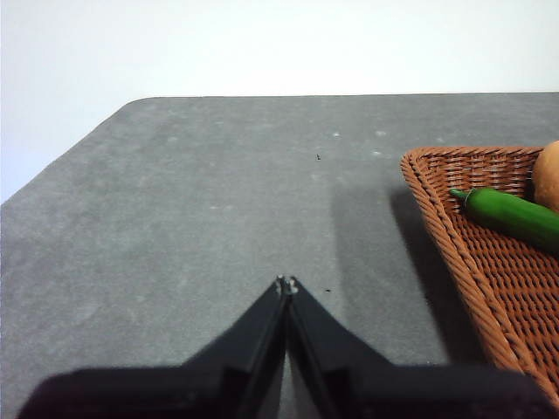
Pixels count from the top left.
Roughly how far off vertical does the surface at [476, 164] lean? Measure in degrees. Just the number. 21
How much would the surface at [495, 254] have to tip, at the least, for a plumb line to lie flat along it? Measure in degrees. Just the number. 89
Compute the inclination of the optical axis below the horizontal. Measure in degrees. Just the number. 32
